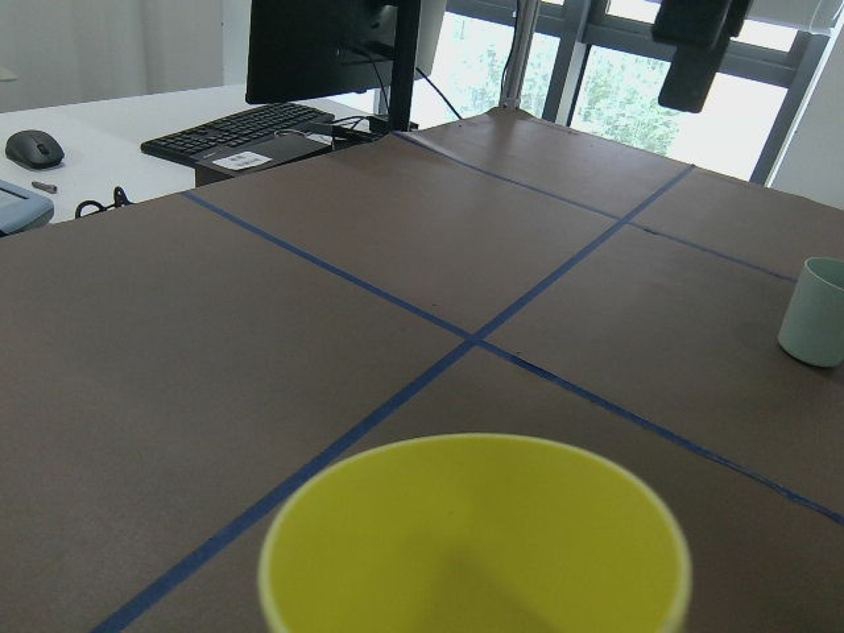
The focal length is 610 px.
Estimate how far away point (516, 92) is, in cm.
122.9
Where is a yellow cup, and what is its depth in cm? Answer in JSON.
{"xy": [488, 533], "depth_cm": 14.0}
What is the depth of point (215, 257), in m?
0.587
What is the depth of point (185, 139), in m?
1.086
